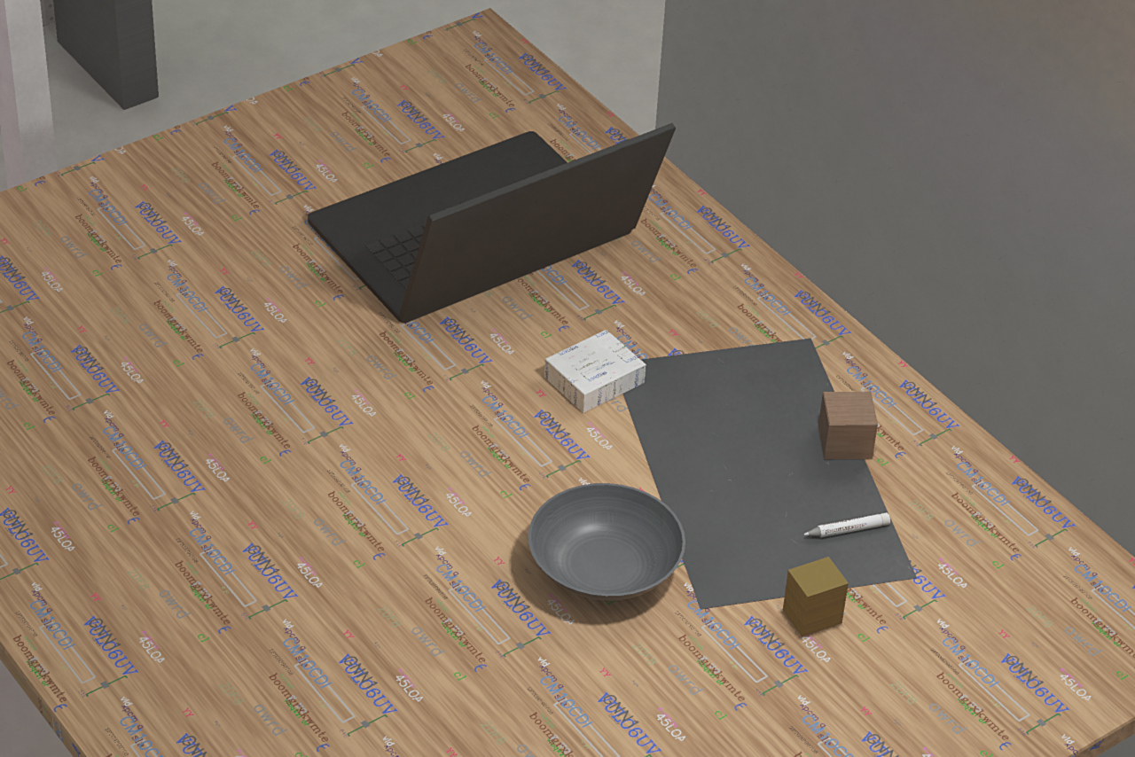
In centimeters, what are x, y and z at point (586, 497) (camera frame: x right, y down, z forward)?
(2.0, 12.6, 291.8)

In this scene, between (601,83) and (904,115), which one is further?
(601,83)

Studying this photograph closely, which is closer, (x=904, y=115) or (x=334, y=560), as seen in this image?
(x=334, y=560)

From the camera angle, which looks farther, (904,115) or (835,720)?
(904,115)

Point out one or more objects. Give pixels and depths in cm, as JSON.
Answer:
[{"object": "laptop", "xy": [490, 222], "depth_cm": 306.3}, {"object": "bowl", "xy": [606, 541], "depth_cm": 290.8}]

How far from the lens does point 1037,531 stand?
295.1 centimetres

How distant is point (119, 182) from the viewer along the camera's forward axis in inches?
130.88

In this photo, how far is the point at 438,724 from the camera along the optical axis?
2719 millimetres

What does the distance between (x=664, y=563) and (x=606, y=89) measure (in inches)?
91.35

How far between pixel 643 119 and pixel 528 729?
2.441 m

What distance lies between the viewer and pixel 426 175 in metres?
3.340

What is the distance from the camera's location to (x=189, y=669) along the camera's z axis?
2.758 metres

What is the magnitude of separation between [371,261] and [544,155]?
0.954ft

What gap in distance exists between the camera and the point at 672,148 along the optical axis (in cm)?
397.6

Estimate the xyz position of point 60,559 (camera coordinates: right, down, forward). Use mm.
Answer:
(-523, 187, 2861)

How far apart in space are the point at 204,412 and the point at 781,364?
0.649 m

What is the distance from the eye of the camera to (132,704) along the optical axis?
2722 millimetres

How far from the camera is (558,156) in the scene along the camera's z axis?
3377mm
